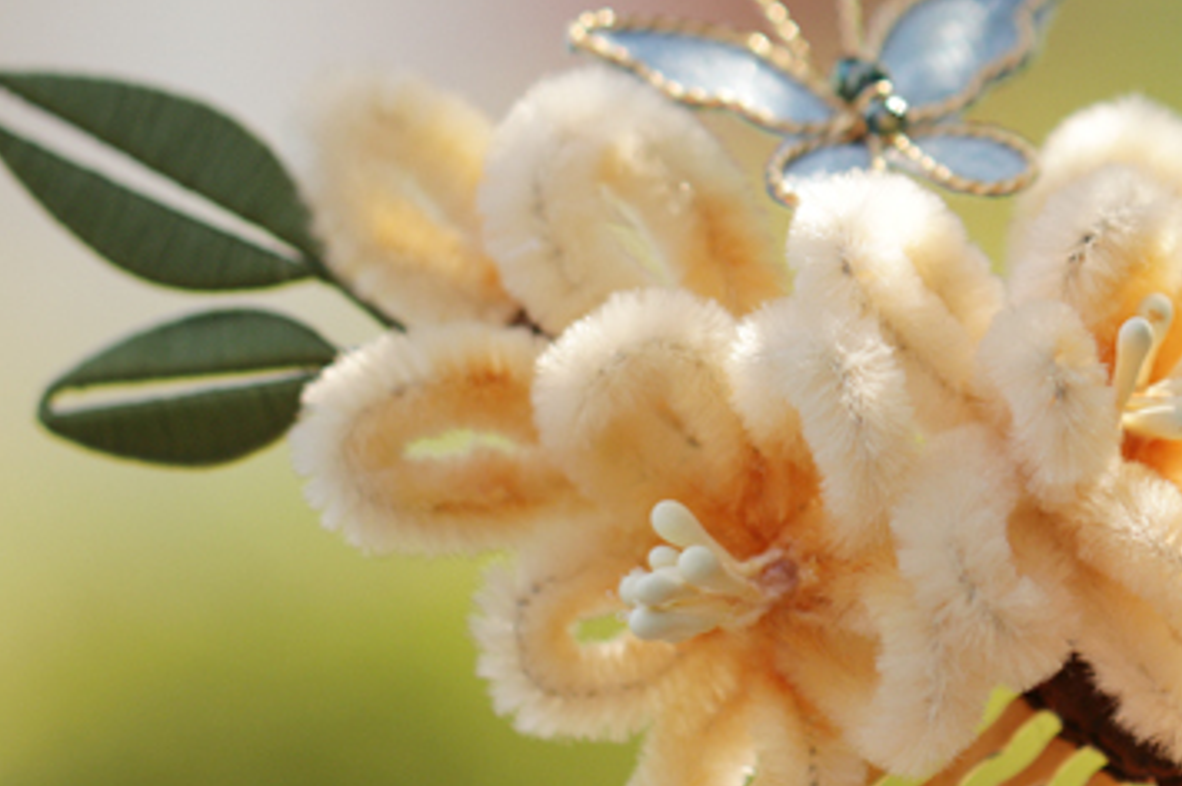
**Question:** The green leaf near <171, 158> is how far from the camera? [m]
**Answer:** About 0.121 m.

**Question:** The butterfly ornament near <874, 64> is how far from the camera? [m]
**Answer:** About 0.125 m.

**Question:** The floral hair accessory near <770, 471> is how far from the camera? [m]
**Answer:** About 0.111 m.

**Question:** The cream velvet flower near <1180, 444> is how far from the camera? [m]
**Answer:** About 0.115 m.

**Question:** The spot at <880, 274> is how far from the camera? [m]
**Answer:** About 0.107 m.

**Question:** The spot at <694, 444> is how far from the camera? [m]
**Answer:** About 0.109 m.

